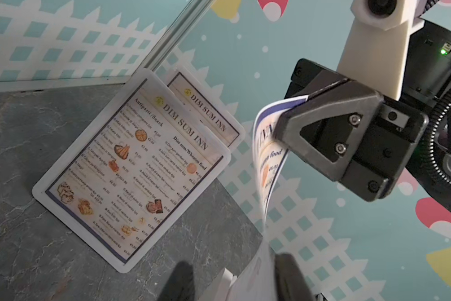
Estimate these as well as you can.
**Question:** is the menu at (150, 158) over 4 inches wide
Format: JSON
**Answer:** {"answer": true}

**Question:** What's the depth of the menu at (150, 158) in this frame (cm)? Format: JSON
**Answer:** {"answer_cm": 40.7}

